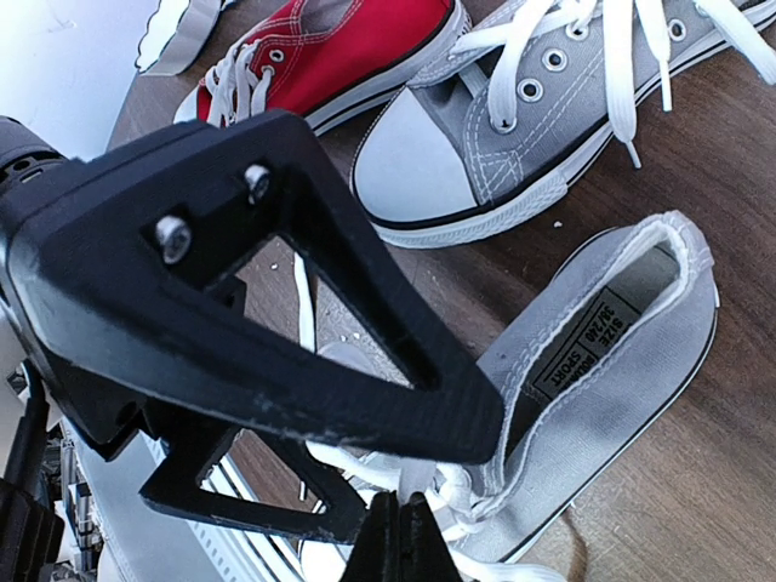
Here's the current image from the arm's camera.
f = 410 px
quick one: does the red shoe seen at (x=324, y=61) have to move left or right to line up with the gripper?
right

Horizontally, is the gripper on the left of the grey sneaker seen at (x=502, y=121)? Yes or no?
yes

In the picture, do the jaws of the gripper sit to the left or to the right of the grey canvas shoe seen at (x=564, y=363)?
left

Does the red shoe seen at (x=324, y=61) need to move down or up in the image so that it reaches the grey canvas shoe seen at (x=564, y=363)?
down

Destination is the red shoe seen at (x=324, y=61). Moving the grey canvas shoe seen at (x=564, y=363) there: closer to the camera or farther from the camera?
farther

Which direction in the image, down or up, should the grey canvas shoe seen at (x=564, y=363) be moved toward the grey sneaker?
up

